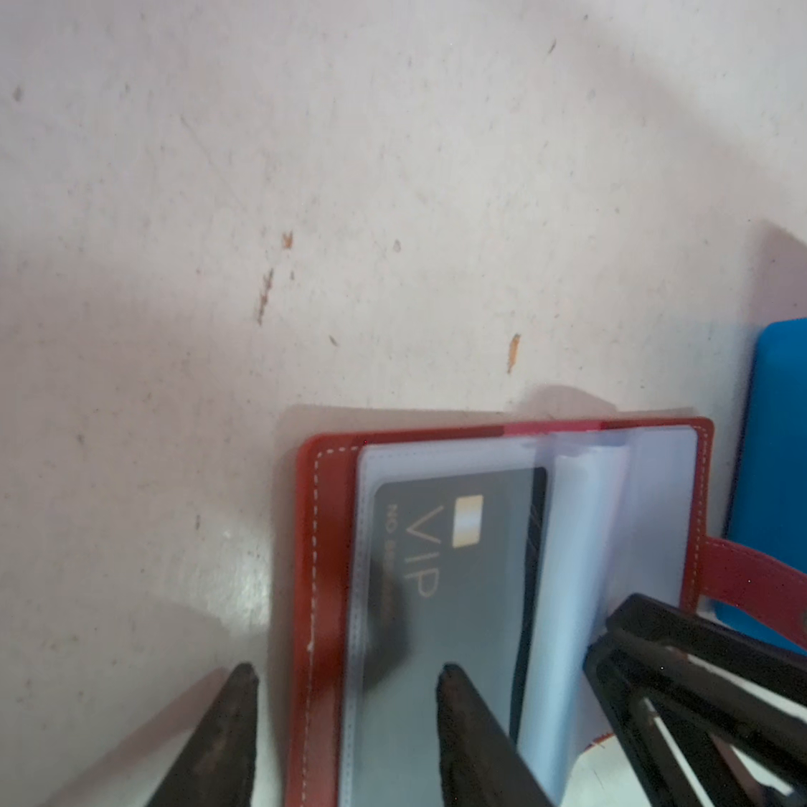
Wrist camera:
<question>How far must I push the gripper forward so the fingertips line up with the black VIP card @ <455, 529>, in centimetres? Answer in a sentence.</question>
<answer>The forward offset of the black VIP card @ <455, 529> from the gripper's fingertips along the approach axis is 3cm.</answer>
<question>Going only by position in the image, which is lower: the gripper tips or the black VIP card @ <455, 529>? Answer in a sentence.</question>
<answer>In the image, the gripper tips appear lower than the black VIP card @ <455, 529>.</answer>
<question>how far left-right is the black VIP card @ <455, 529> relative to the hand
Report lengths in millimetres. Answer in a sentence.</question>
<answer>The TCP must translate sideways to align with the black VIP card @ <455, 529>, by 26mm to the right.</answer>
